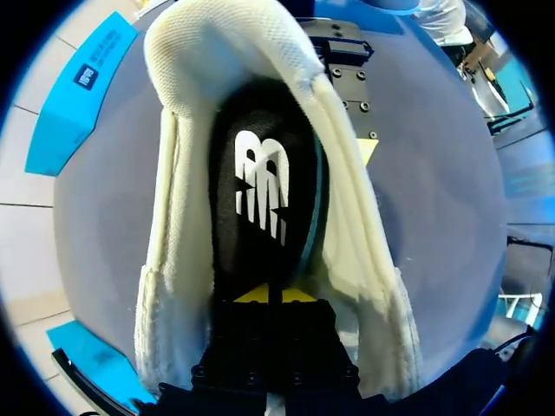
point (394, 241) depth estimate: 123 millimetres
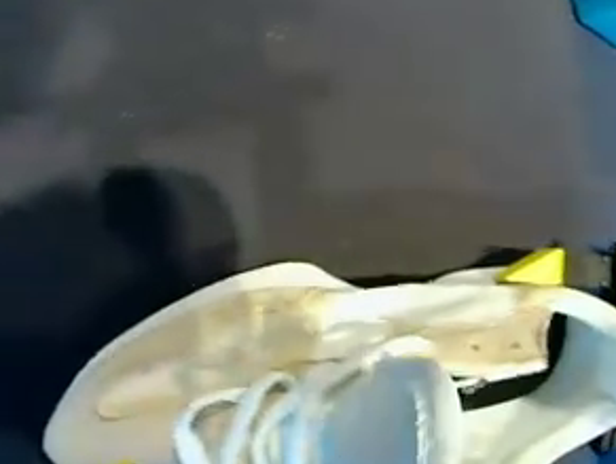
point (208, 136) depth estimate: 205 millimetres
